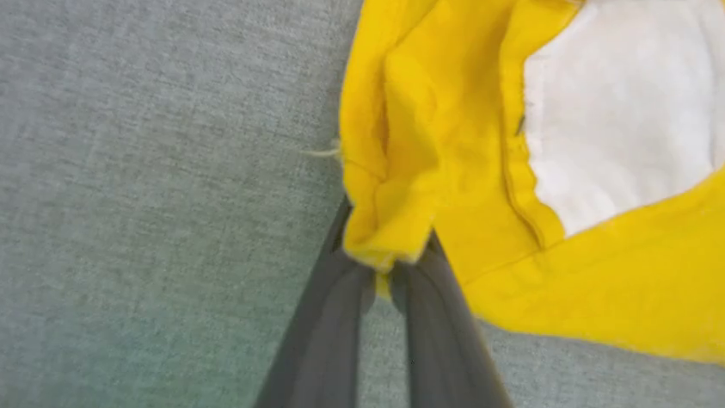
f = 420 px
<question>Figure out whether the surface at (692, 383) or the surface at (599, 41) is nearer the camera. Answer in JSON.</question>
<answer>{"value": "surface at (599, 41)"}</answer>
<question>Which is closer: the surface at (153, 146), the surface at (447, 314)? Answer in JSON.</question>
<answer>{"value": "surface at (447, 314)"}</answer>
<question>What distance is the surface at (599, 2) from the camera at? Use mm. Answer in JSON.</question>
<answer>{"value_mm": 109}</answer>
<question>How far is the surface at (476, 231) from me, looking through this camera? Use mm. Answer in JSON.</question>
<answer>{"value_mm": 117}</answer>
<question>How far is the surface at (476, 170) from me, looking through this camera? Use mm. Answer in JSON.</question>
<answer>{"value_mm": 117}</answer>
